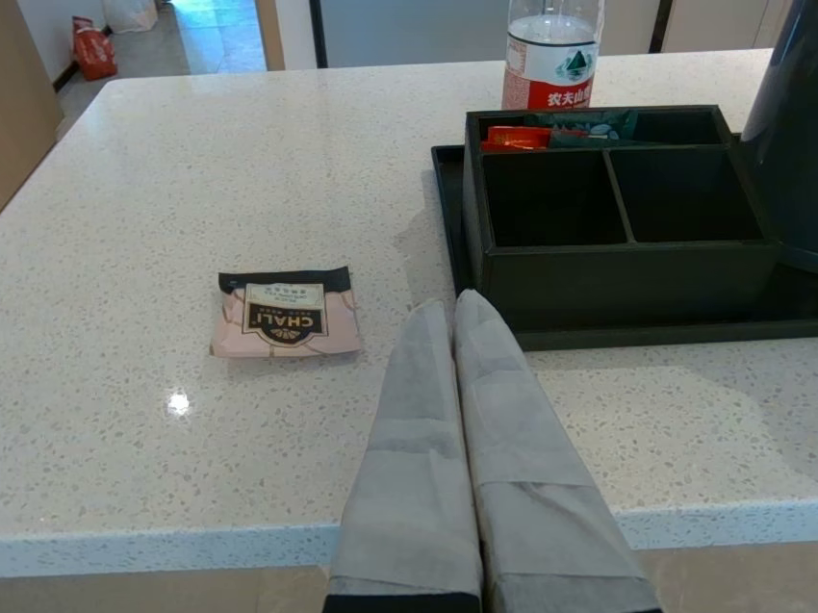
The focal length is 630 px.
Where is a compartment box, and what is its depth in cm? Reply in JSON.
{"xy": [625, 239], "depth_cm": 34.7}
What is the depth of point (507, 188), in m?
0.396
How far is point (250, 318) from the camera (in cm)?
38.5
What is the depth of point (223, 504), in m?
0.307
